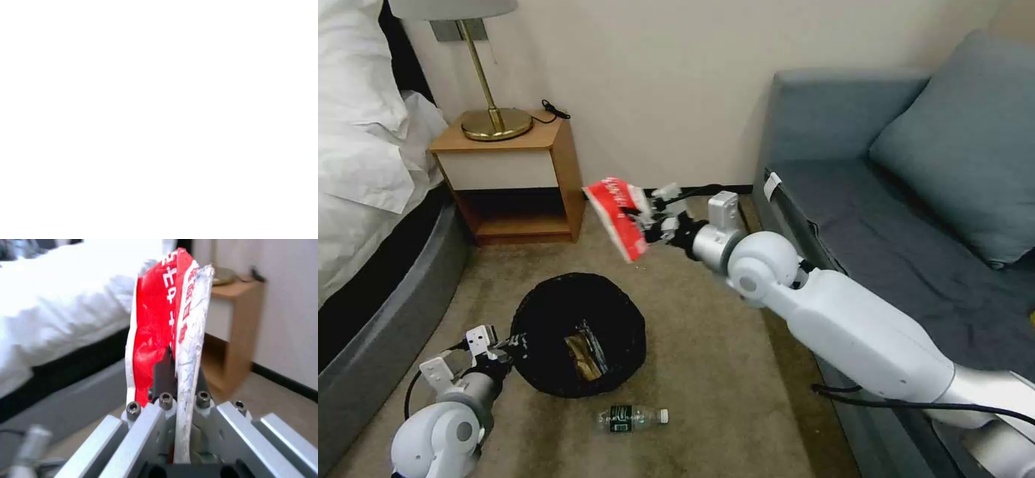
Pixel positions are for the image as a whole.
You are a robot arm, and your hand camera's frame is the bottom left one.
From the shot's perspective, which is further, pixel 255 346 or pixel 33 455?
pixel 255 346

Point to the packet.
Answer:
[165,331]

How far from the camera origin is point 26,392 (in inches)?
26.11

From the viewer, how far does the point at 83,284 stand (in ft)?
2.162

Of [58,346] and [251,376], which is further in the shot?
[251,376]

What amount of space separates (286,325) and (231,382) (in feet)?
1.208

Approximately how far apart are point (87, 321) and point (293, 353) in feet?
3.376

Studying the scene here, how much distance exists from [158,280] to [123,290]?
606 millimetres

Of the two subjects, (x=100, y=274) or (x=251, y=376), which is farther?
(x=251, y=376)

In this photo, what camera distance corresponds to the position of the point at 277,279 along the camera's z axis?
81.6cm

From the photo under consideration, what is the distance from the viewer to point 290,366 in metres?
0.874

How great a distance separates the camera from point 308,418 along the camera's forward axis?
764mm

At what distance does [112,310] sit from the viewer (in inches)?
28.99

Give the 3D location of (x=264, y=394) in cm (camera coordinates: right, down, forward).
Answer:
(57.9, 14.7, 89.6)

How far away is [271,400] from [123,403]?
0.803 metres

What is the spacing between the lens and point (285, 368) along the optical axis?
2.943ft

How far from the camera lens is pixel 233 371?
806 mm

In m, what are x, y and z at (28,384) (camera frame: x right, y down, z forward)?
(-0.534, 0.077, 0.658)
